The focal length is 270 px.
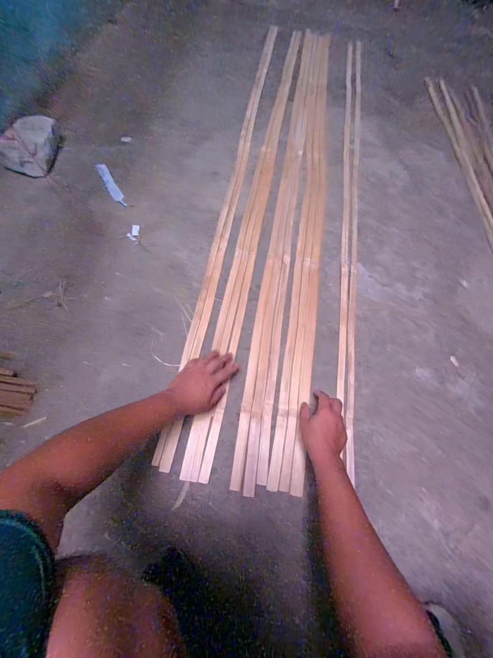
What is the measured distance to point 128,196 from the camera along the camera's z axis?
0.845 metres

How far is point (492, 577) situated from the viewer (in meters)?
0.523

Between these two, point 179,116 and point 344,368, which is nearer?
point 344,368

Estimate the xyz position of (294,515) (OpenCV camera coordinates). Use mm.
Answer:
(94, 360, 532)

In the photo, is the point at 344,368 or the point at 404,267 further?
the point at 404,267

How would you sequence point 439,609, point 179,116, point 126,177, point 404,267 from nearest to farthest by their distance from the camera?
point 439,609
point 404,267
point 126,177
point 179,116

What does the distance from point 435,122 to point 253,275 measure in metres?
0.985

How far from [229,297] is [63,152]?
70.2 cm

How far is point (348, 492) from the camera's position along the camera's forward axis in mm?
441

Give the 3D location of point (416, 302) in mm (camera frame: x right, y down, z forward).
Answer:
(465, -72, 749)

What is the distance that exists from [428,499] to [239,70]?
59.68 inches

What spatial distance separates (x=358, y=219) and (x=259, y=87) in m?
0.709

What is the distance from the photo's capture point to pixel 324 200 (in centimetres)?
85.6

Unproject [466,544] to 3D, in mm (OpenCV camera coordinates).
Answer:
(438, 428, 546)

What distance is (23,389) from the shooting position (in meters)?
0.603

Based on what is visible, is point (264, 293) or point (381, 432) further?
point (264, 293)

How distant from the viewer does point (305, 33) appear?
123.0cm

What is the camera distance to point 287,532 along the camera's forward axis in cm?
51.8

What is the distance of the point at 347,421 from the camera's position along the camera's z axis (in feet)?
2.009

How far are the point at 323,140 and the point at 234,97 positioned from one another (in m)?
0.384

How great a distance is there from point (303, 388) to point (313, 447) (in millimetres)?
152

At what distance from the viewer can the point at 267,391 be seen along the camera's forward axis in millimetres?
627

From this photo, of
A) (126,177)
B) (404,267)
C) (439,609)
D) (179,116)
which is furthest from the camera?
(179,116)
